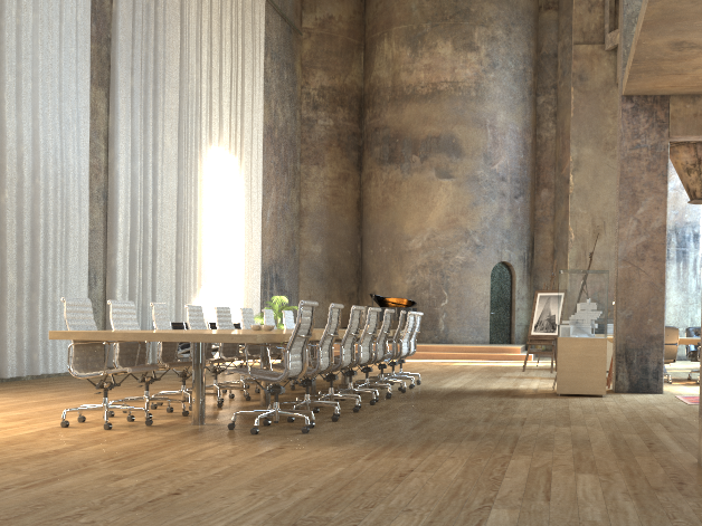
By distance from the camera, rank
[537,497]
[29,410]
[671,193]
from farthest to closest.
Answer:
[671,193], [29,410], [537,497]

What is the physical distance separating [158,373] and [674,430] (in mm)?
9792

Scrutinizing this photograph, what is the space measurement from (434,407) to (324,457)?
4.00 m

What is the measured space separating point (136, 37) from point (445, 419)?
10.7 metres

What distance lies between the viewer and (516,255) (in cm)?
2717

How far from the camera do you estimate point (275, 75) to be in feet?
83.7

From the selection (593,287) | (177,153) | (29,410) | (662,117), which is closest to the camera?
(29,410)

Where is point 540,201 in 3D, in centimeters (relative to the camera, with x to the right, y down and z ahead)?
(542, -175, 2805)

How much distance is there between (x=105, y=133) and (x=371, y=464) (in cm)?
1160

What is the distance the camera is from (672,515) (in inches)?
169

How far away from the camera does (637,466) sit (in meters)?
5.85

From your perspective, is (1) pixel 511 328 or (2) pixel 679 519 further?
(1) pixel 511 328

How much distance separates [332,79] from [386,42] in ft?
6.00

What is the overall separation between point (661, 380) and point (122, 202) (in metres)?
9.05

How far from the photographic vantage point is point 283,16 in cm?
2624

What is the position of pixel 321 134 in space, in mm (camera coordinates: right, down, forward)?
(-805, -3571, 28074)

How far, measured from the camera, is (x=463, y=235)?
87.2 feet

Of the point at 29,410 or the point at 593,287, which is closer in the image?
the point at 29,410

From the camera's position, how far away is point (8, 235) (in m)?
13.1

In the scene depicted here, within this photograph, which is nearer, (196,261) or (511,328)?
(196,261)

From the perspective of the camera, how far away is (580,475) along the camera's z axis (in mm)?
5477

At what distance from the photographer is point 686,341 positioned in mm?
14860

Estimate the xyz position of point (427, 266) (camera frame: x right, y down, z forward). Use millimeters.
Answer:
(2083, 99, 26653)
